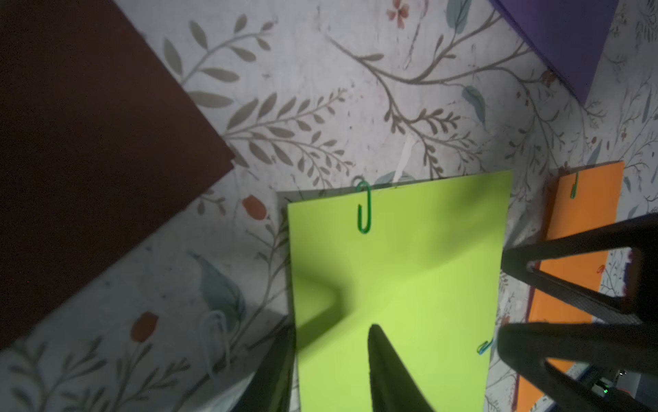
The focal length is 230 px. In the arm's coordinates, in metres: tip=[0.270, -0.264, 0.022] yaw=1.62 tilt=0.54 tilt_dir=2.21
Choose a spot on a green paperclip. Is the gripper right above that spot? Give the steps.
Green paperclip: pixel (363, 207)
Spot straight below the gripper: (321, 325)
Offset right in the image ≈ 0.020 m
Offset up in the image ≈ 0.048 m
Image right, in the arm's axes = (cos(yaw), sin(yaw)) = (cos(1.62), sin(1.62)) = (-0.049, 0.999)
Image up, in the arm's axes = (-sin(yaw), cos(yaw)) = (-0.999, -0.049)
Move = offset right · image right + offset up · image up = 0.020 · (-0.049, 0.999) + 0.048 · (-0.999, -0.049) = (-0.049, 0.018) m
Goal = tip + move = (0.270, -0.264) + (-0.049, 0.018) = (0.221, -0.246) m
Distance to move = √((-0.049)² + 0.018²) = 0.052 m
Lined up (within 0.02 m)? 0.052 ≥ 0.02, so no
